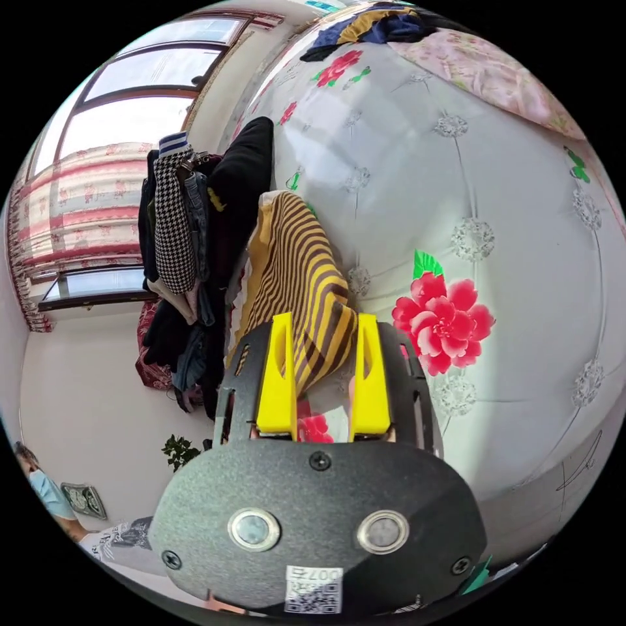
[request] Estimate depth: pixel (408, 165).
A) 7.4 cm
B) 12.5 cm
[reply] B) 12.5 cm
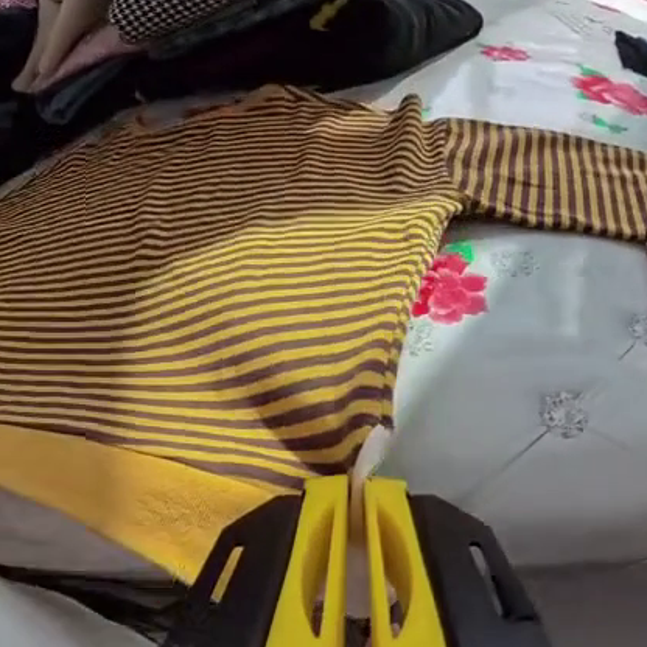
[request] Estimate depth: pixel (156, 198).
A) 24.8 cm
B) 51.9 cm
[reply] B) 51.9 cm
